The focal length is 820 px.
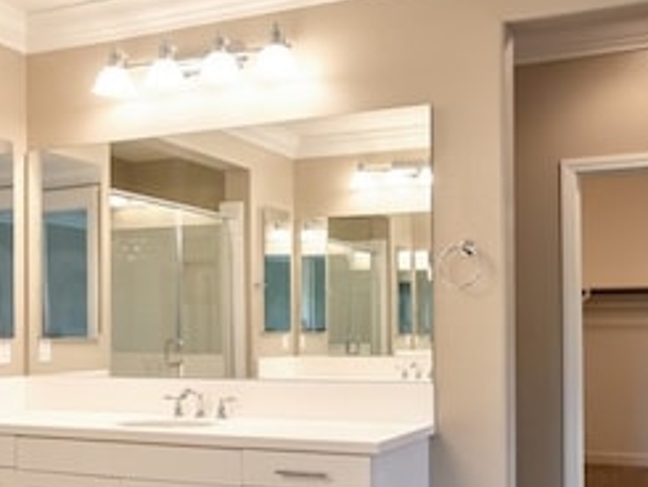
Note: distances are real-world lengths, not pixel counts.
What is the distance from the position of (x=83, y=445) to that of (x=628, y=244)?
5.06 m

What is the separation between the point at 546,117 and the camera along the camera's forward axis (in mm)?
3766

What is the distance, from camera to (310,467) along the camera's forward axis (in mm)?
2480

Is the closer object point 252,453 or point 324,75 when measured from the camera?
point 252,453

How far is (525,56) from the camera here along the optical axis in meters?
3.73

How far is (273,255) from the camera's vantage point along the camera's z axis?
3.29 metres

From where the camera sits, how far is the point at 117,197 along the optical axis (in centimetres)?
361

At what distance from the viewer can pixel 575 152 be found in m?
3.68

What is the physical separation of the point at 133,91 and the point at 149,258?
2.29ft

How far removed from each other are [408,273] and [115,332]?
1359 millimetres

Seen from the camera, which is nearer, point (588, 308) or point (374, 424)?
point (374, 424)

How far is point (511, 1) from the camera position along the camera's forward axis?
2.89 metres

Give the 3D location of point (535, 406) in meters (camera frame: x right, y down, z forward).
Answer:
(0.98, 0.75, 3.65)

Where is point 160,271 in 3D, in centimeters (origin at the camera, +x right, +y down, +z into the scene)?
(-68, 13, 351)

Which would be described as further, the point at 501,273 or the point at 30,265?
the point at 30,265

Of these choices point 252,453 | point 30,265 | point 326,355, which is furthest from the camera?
point 30,265

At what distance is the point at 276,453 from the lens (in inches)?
99.7

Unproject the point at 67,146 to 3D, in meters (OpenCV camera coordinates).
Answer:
(-1.09, -0.40, 3.71)

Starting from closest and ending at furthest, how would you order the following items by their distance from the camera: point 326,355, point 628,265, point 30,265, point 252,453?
point 252,453 < point 326,355 < point 30,265 < point 628,265

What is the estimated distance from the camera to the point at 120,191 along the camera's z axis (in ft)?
11.8

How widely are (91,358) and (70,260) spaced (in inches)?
17.1

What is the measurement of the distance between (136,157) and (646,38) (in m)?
2.22

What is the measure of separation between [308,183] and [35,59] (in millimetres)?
1457
